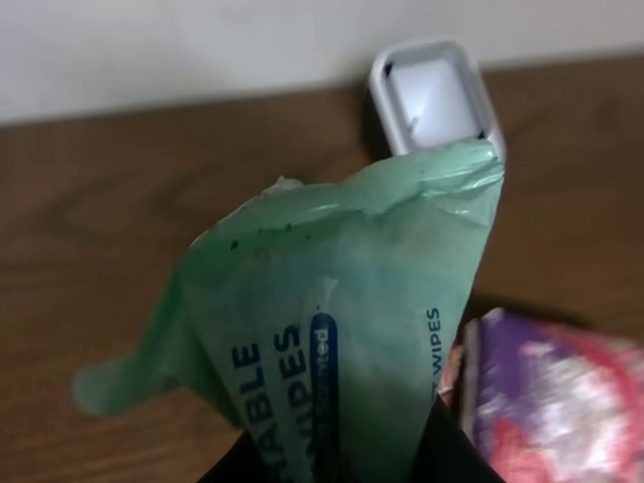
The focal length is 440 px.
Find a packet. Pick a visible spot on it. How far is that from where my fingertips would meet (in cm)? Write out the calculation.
Where the fingertips would meet: at (348, 396), depth ≈ 9.5 cm
Packet: at (305, 321), depth ≈ 7.5 cm
Forward = object depth - fingertip depth = 7.5 - 9.5 = -2.0 cm
Right of the fingertips ≈ -0.7 cm
Down from the fingertips ≈ -2.0 cm
Total distance = √(forward² + right² + down²) = √((-2.0)² + (-0.7)² + (-2.0)²) = 2.9 cm
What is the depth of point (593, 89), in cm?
48.2
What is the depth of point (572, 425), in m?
0.264
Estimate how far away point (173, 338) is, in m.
0.088
